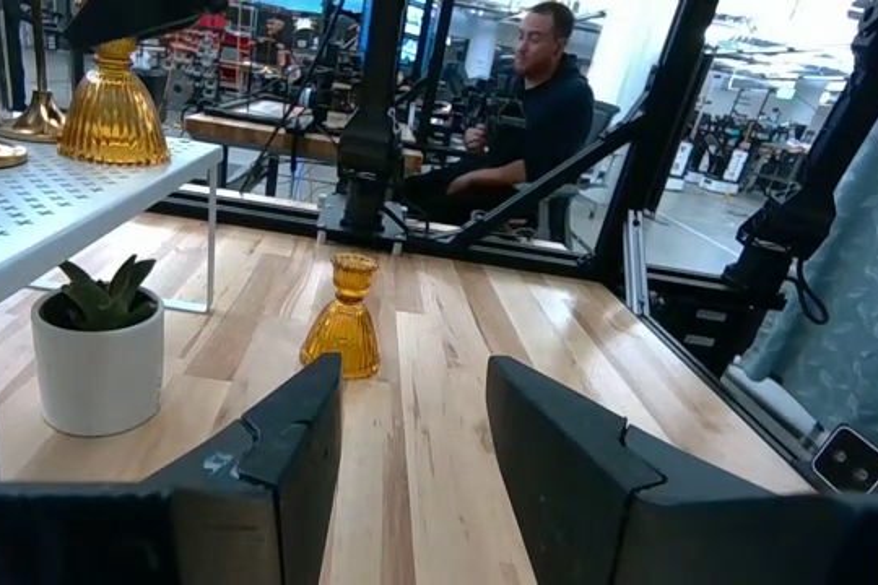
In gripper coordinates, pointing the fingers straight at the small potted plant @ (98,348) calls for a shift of 17.5 cm to the left and 7.9 cm down.
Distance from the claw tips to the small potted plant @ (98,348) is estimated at 26.7 cm.
